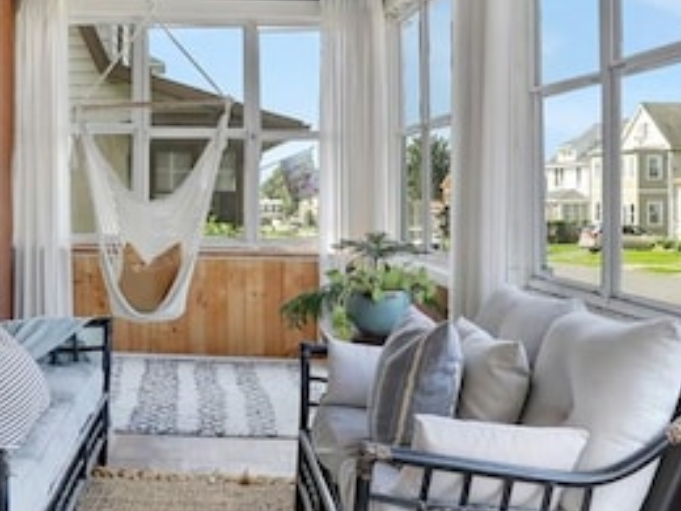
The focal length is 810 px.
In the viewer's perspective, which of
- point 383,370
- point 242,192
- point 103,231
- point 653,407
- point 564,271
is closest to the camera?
point 653,407

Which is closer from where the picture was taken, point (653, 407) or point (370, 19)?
point (653, 407)

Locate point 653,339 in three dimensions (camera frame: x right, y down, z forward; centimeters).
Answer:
(66, 18, 191)

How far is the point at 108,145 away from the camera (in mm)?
5359

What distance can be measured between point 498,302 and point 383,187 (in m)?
2.54

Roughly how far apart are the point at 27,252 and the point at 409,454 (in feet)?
12.7

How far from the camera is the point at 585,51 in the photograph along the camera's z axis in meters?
3.03

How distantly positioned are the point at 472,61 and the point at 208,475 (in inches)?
76.8

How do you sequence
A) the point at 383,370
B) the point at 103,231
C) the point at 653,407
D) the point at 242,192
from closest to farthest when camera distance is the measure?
1. the point at 653,407
2. the point at 383,370
3. the point at 103,231
4. the point at 242,192

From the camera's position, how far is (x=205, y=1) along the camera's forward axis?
17.3ft

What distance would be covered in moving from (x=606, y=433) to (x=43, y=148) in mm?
4070

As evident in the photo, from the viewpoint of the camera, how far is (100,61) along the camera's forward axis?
5.38 metres

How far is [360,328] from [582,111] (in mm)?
1166

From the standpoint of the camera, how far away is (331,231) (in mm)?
5446

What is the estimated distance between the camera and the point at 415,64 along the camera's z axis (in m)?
5.11

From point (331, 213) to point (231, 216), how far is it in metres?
0.69

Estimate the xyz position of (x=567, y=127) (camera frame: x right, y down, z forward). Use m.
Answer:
(0.83, -0.49, 3.20)

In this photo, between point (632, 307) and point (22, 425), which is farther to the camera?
point (632, 307)

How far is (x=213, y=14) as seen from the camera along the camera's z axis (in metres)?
5.30

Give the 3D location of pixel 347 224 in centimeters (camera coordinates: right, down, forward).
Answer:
(2, -22, 544)

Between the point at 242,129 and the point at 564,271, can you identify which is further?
the point at 242,129

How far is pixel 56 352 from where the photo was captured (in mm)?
3198

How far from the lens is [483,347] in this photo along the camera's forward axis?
227cm
